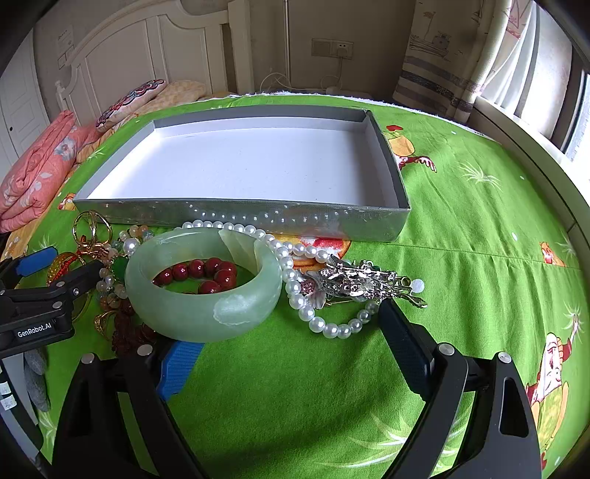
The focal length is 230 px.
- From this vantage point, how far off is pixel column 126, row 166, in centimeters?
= 20.6
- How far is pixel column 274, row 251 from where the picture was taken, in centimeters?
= 12.4
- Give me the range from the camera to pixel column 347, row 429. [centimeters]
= 7.8
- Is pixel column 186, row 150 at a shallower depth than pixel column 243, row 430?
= Nope
